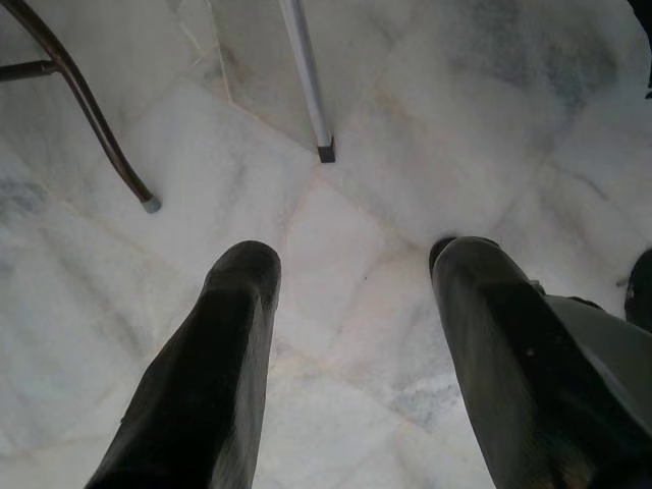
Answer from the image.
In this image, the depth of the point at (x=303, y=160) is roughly 622 mm.
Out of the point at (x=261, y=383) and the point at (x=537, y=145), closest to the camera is the point at (x=261, y=383).
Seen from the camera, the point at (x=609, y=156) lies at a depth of 567 mm.
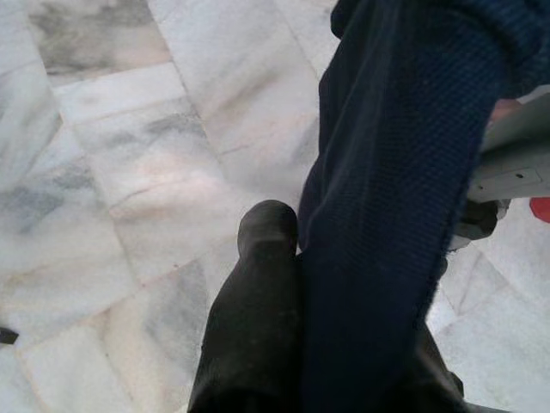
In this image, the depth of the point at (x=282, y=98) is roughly 862 mm.
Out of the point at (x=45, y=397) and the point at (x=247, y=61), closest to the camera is the point at (x=45, y=397).
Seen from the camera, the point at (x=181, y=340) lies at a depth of 705 mm.
